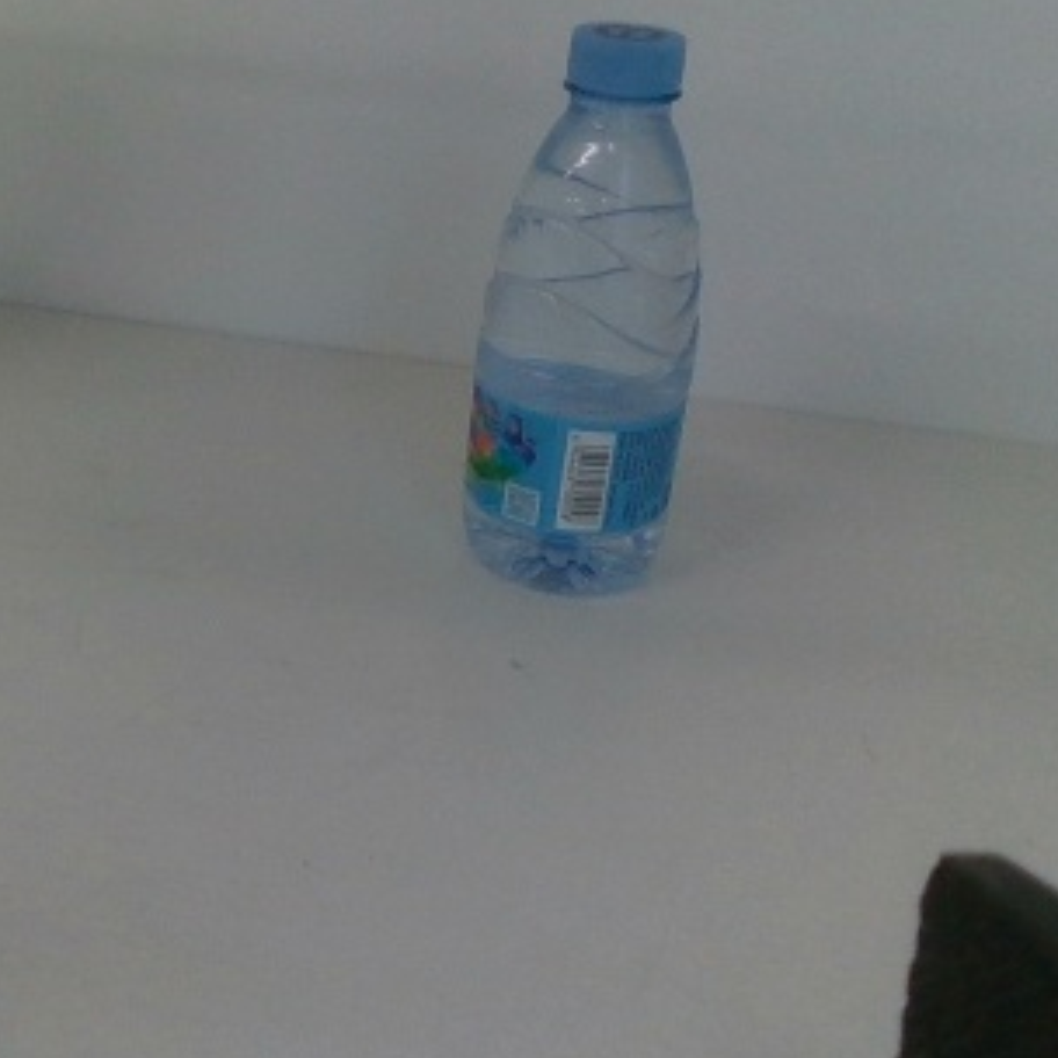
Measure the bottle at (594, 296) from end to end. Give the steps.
Physical size ~ 16.9 cm
Opposite edges: (545, 591), (640, 24)
Size in pixels = sqrt((640 - 545)**2 + (591 - 24)**2) = 575 px
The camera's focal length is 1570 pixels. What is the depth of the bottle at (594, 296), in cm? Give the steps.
Depth = focal length * physical size / size in pixels = 1570 * 16.9 / 575 = 46.1 cm
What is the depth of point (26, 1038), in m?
0.32
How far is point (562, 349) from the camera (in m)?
0.46
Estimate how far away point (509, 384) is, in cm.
47.0
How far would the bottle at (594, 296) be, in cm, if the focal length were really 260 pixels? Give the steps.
Depth = focal length * physical size / size in pixels = 260 * 16.9 / 575 = 7.6 cm
